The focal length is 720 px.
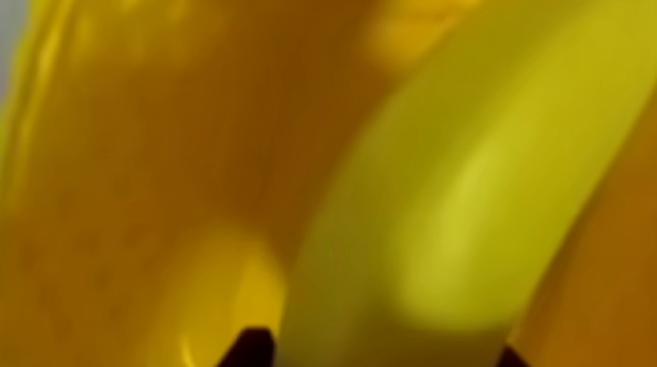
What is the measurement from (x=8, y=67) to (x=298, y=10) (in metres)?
0.136

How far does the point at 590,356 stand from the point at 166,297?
144mm

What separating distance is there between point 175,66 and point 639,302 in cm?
16.0

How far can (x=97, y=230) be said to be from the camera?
0.220m

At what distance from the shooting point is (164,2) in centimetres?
21.0

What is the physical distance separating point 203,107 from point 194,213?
0.038m

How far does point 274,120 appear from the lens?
9.73 inches

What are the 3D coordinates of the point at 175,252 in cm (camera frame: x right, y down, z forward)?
(-5.3, 2.4, 24.4)

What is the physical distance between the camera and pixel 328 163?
0.816ft

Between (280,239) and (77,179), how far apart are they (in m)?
0.077

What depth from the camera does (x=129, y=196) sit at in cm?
22.7

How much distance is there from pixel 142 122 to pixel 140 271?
5.1 cm

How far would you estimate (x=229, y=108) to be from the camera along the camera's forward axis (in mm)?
241

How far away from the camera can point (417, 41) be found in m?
0.236

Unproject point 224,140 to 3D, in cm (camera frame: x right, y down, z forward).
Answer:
(-3.5, -1.5, 24.4)

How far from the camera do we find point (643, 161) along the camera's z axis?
0.203 m

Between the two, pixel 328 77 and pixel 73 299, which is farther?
pixel 328 77

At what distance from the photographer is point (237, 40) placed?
231 mm

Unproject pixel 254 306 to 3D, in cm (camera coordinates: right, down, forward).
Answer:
(-2.7, 4.4, 25.8)
